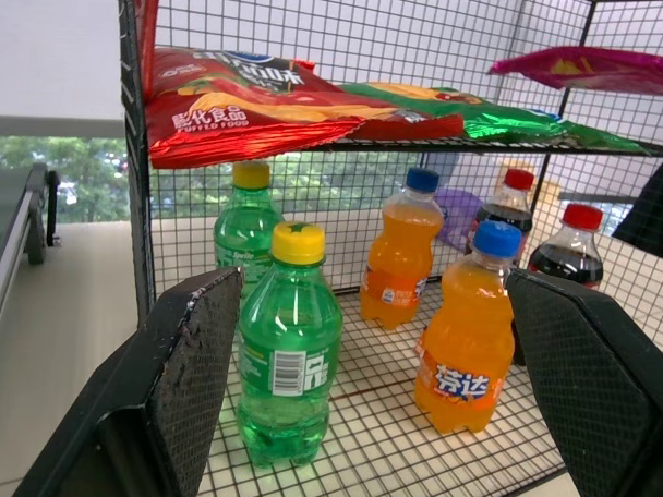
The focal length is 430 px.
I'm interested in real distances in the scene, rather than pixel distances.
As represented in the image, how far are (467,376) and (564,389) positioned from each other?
221 millimetres

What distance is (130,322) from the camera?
38.3 centimetres

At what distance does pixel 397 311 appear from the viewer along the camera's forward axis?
0.405 m

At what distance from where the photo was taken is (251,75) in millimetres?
248

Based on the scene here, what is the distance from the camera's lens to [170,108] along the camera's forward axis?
171 mm

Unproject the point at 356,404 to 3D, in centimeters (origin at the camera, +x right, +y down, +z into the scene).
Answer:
(1.9, 12.0, 32.8)

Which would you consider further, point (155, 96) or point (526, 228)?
point (526, 228)

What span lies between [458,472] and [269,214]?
0.228 m

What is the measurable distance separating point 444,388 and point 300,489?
4.50 inches

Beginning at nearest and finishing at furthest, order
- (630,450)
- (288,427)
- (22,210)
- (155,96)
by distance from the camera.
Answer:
(630,450) < (155,96) < (288,427) < (22,210)

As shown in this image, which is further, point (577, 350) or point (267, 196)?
point (267, 196)

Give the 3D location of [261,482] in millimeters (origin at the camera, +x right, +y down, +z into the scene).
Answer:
(-43, 144, 262)

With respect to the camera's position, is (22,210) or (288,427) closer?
(288,427)

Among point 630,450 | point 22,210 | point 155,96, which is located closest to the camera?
point 630,450

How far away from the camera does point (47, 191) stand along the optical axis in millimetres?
481

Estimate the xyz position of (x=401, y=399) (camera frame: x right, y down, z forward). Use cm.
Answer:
(5.5, 11.9, 33.8)

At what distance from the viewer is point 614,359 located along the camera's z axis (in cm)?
6.4

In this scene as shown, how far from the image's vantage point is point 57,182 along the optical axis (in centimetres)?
49.0

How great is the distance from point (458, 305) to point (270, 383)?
0.428ft

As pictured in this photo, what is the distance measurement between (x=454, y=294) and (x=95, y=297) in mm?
329

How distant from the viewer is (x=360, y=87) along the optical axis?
12.31 inches

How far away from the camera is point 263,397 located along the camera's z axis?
0.807 ft

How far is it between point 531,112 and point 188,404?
26.4cm
